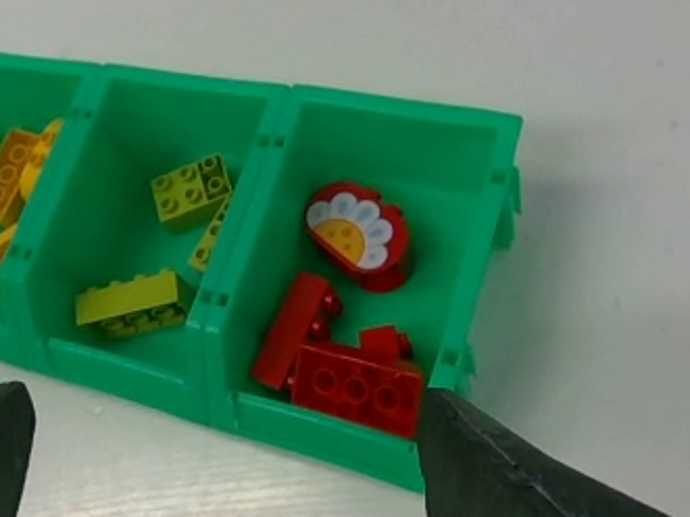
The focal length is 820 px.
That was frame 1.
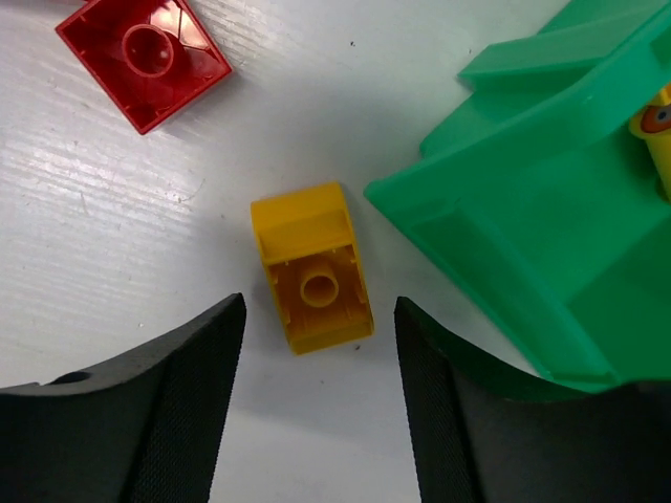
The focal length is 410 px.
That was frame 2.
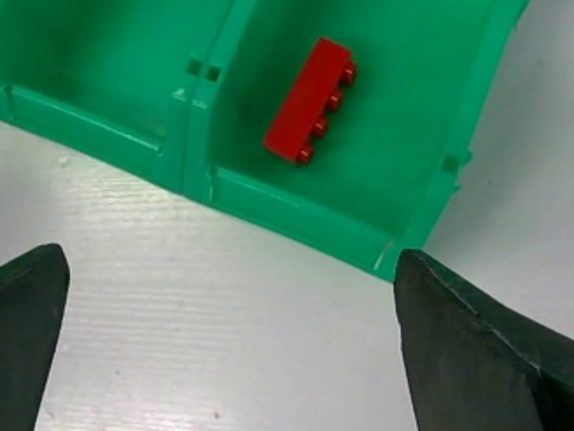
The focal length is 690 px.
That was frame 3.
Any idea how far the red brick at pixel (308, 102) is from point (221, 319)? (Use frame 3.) approximately 12.6 cm
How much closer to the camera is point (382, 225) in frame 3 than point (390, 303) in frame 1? 8.6 cm
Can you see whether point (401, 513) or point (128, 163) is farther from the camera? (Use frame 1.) point (128, 163)
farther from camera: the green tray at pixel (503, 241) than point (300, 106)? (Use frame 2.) no
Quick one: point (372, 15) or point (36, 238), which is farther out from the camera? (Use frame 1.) point (372, 15)
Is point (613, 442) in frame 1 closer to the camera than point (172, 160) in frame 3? no
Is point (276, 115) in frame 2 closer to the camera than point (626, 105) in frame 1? yes
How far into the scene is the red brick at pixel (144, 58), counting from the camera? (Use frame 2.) approximately 11.2 cm
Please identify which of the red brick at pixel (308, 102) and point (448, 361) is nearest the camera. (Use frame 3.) point (448, 361)
